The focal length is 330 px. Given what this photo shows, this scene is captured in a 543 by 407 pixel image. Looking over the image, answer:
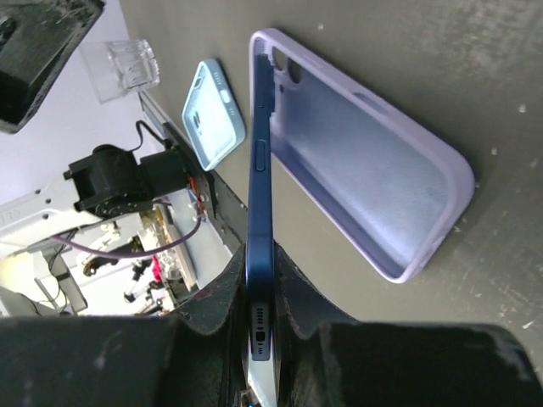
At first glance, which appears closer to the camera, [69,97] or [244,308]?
[244,308]

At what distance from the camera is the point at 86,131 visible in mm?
694

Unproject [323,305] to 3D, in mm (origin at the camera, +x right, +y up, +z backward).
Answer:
(13, -25, -83)

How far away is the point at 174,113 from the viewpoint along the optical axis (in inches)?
19.54

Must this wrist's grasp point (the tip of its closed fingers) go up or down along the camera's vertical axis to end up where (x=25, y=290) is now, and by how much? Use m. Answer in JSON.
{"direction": "down", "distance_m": 0.179}

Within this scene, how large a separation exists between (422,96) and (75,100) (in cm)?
70.7

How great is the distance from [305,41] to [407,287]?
0.457ft

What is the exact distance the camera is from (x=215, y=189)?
1.412 feet

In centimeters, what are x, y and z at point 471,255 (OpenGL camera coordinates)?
(7.9, -2.0, -13.1)

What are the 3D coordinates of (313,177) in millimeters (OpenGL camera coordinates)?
(27, 18, -211)

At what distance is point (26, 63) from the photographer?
0.156m

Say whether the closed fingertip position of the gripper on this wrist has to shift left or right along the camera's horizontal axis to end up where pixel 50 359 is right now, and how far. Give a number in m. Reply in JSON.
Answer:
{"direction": "left", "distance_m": 0.017}

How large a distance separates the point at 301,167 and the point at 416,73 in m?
0.102

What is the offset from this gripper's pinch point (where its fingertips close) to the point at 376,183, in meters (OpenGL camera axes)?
(0.056, 0.031, -0.015)

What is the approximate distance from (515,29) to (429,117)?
0.038m

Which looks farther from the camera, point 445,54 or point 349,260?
point 349,260

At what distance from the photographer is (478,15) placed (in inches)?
3.88

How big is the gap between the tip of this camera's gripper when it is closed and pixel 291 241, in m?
0.135

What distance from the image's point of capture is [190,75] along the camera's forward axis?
0.362 m

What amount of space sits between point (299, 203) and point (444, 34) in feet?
0.494

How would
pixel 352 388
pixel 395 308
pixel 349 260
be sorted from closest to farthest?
pixel 352 388 < pixel 395 308 < pixel 349 260

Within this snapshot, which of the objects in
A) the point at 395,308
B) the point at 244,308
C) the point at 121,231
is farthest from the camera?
the point at 121,231

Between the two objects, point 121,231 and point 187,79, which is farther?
point 121,231

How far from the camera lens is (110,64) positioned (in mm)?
455

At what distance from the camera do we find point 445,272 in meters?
0.146

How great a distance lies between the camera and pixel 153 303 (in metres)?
2.901

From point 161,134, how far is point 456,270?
2.003ft
